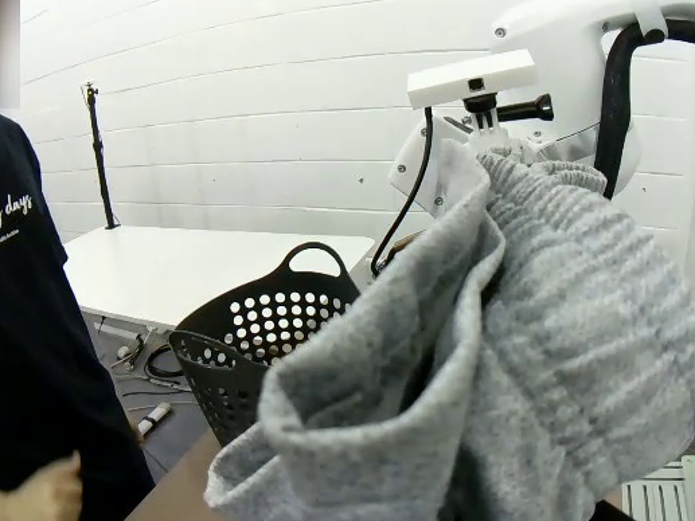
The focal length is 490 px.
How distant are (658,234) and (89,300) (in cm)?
185.1

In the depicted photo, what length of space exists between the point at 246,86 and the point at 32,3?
5.401 feet

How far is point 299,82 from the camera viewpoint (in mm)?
1817

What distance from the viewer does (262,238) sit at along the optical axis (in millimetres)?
1458

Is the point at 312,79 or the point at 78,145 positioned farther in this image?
the point at 78,145

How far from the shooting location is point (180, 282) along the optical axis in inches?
46.80

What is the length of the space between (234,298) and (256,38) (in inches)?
59.31

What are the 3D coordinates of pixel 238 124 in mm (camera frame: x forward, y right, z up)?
(1963, -462, 575)

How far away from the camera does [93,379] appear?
57.2 centimetres

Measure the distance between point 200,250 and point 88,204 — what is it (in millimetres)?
1509

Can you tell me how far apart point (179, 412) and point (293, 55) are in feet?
5.310

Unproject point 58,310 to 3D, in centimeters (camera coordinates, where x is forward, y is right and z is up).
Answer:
(52.4, -35.7, -6.2)

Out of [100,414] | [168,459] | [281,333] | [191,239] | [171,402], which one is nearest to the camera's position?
[100,414]

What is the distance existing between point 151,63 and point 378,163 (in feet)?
3.894

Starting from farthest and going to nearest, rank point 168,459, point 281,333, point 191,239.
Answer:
point 168,459 > point 191,239 > point 281,333

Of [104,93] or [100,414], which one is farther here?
[104,93]

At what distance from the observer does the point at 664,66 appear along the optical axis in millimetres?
1306

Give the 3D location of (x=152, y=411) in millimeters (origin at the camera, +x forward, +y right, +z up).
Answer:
(2010, -887, -682)

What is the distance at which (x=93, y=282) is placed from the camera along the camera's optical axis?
1246mm

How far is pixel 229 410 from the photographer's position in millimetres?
506

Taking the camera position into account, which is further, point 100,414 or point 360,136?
point 360,136

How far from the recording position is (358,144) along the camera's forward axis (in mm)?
1818

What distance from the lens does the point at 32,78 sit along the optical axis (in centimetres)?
231.4
